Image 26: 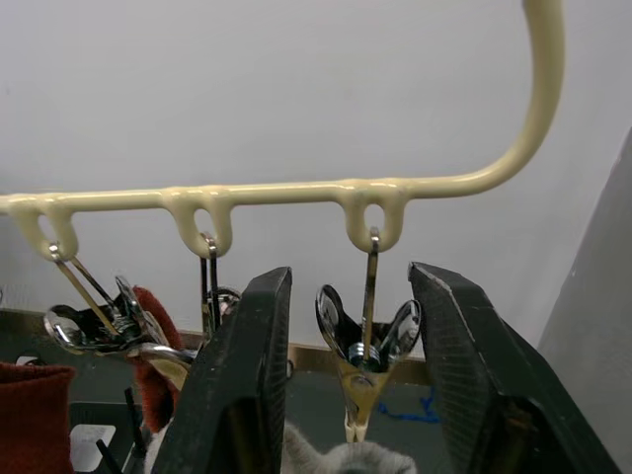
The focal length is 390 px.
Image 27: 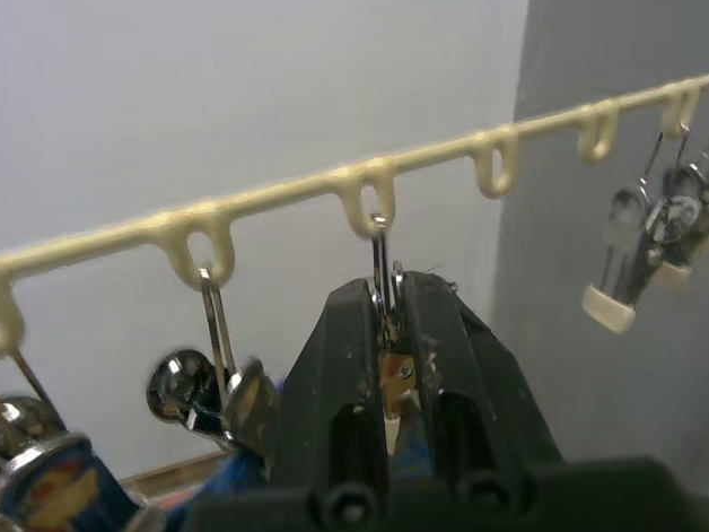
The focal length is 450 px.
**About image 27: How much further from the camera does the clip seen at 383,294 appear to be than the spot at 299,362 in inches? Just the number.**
1.0

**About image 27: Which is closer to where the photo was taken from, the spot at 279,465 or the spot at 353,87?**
spot at 279,465

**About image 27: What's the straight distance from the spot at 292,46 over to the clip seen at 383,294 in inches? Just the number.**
23.9

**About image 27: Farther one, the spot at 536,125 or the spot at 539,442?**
spot at 536,125

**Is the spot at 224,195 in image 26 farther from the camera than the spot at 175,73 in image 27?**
No

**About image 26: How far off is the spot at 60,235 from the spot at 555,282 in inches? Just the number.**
38.7

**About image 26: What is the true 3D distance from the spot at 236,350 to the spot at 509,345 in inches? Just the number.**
1.9

